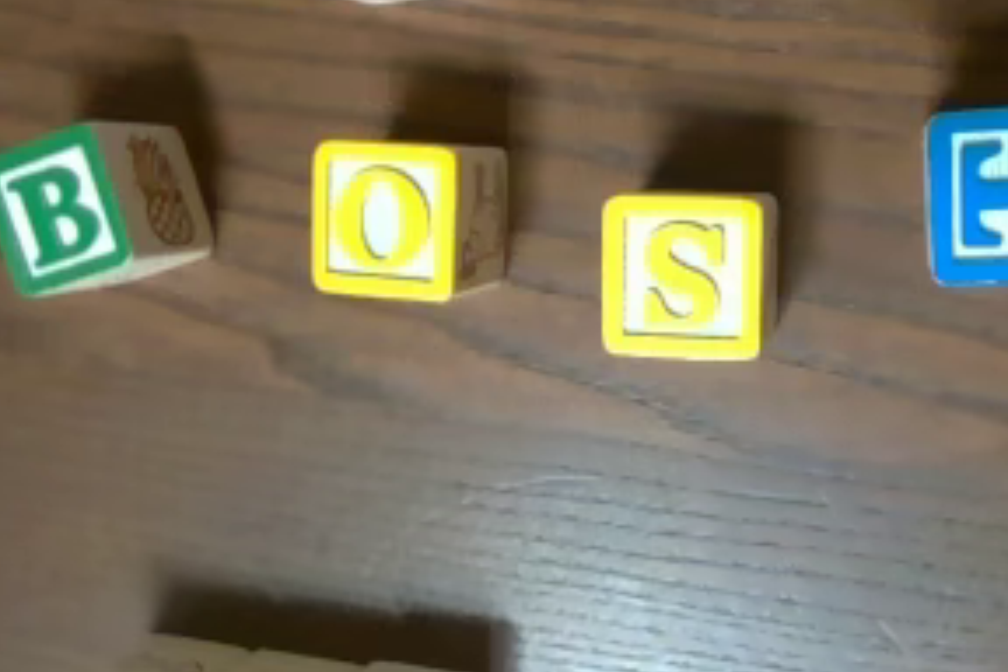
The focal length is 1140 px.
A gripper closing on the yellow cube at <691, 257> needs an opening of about 3.2 cm.
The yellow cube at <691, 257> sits 21.1 cm from the camera.
